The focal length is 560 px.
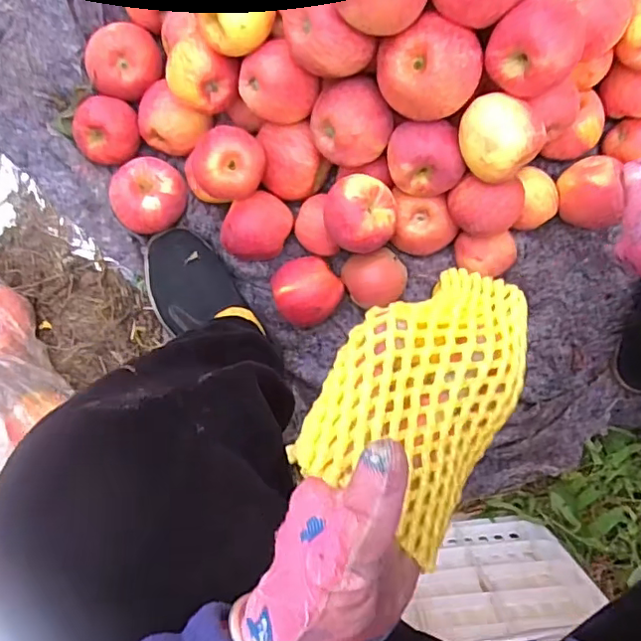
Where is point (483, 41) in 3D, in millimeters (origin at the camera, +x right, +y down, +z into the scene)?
(143, -245, 487)

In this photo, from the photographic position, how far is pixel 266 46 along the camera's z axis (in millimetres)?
542

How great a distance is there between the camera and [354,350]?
9.78 inches

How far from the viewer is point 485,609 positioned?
0.531 m

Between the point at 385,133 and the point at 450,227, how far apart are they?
0.125 meters

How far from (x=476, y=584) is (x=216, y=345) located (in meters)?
0.370

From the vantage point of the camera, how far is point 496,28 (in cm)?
46.7

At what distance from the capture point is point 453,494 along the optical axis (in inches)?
10.31

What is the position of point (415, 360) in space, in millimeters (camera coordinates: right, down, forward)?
(42, 18, 247)

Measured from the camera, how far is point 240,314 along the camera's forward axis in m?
0.633

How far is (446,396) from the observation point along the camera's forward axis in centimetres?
24.9

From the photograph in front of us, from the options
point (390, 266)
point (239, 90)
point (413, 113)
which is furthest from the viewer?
point (390, 266)

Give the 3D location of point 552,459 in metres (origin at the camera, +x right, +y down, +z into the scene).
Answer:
(0.284, 0.171, 0.681)

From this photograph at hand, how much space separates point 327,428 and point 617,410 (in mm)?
574

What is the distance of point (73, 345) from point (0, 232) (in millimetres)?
163

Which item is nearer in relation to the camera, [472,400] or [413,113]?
[472,400]

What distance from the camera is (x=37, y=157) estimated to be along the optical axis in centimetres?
66.5

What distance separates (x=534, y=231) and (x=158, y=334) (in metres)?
0.465

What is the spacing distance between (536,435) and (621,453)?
10.4 cm

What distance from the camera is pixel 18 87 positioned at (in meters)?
0.659

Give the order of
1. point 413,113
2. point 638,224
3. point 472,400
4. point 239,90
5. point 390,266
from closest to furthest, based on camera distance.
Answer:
point 472,400 → point 638,224 → point 413,113 → point 239,90 → point 390,266

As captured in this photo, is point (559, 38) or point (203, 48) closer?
point (559, 38)

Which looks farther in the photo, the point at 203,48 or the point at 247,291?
the point at 247,291
